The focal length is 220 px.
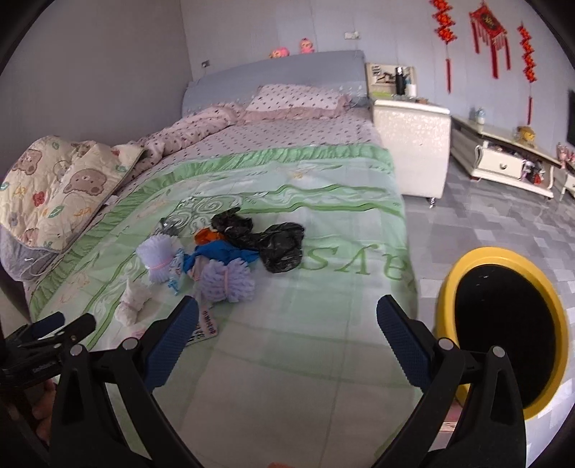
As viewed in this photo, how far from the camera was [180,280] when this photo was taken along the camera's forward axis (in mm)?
328

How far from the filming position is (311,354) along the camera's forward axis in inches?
8.20

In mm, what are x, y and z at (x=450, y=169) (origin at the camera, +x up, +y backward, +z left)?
(591, -1568, -1484)

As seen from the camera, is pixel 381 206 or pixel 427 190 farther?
pixel 427 190

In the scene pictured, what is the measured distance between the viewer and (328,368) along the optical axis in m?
0.193

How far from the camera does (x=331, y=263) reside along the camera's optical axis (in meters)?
0.310

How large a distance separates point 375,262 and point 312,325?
0.422 feet

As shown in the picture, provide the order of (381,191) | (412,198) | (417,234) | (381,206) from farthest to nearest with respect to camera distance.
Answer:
(412,198), (417,234), (381,191), (381,206)

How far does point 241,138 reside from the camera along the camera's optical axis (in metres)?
1.195

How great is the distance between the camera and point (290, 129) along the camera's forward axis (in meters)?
1.222

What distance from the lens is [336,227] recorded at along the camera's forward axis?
0.370 meters

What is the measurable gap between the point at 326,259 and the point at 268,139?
96.1 cm

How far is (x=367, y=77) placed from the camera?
151.8 cm

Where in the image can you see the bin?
(503, 324)

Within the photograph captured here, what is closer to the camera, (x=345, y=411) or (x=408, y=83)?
(x=345, y=411)

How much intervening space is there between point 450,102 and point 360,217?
2333mm

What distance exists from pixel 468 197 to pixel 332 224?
4.919 feet

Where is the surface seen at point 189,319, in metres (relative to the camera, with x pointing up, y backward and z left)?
(-0.041, -0.092, 0.047)
